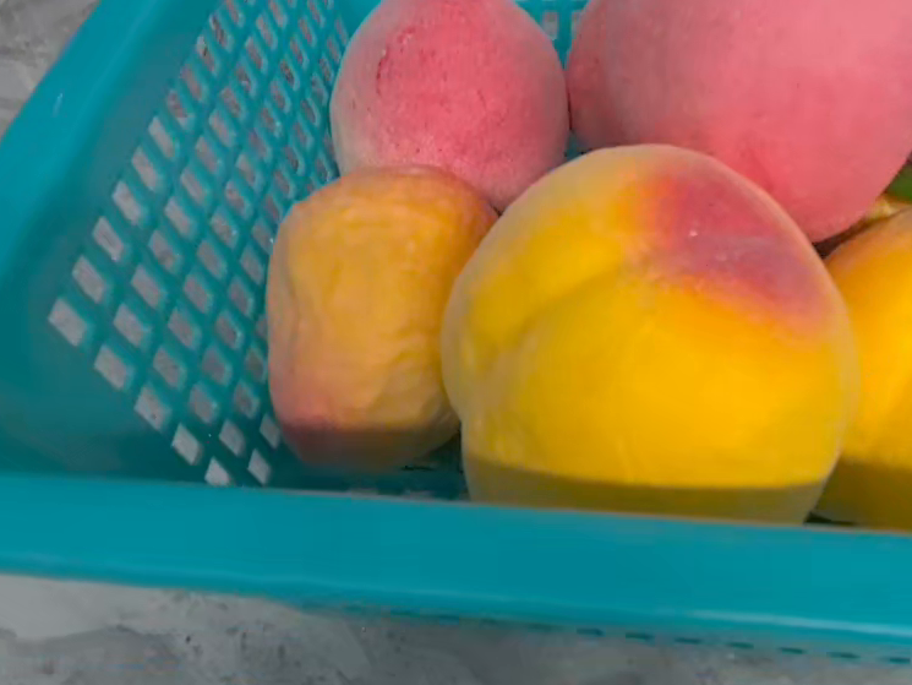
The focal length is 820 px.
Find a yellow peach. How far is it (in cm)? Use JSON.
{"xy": [649, 354], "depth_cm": 12.4}
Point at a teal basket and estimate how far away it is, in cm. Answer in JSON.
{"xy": [61, 440], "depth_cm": 15.0}
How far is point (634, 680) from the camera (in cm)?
19.3
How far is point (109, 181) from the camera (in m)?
0.170
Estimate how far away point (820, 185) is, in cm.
16.7
